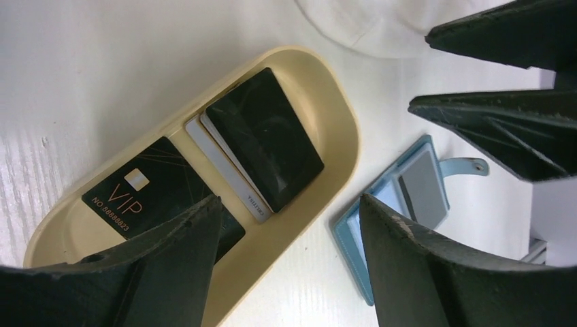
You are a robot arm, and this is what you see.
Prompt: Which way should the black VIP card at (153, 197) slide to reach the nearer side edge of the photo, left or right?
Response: Left

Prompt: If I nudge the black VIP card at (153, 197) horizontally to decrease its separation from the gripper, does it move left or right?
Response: Right

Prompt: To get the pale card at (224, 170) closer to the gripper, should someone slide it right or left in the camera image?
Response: Right

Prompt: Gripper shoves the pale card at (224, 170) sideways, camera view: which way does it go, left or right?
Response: Left

